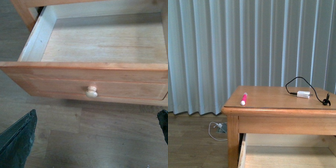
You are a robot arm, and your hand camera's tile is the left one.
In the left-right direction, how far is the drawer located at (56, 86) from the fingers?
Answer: Left: 0.067 meters
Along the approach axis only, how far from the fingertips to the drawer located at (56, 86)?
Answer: ~0.208 meters
